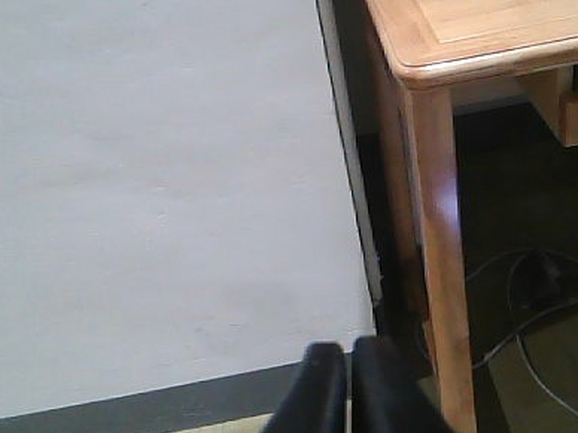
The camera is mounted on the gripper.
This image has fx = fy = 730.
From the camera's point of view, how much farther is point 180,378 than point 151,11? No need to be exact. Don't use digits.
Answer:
thirty-seven centimetres
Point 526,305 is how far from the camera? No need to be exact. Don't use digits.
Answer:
one hundred forty-two centimetres
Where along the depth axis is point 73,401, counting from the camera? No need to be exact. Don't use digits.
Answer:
one hundred twenty-seven centimetres
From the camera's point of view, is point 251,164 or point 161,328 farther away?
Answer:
point 161,328
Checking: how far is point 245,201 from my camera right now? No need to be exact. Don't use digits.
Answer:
one hundred five centimetres
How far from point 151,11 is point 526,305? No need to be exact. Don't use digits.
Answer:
ninety-two centimetres
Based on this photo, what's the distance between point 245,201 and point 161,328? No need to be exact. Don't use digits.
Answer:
twenty-seven centimetres
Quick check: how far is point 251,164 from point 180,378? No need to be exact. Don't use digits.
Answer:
forty-three centimetres
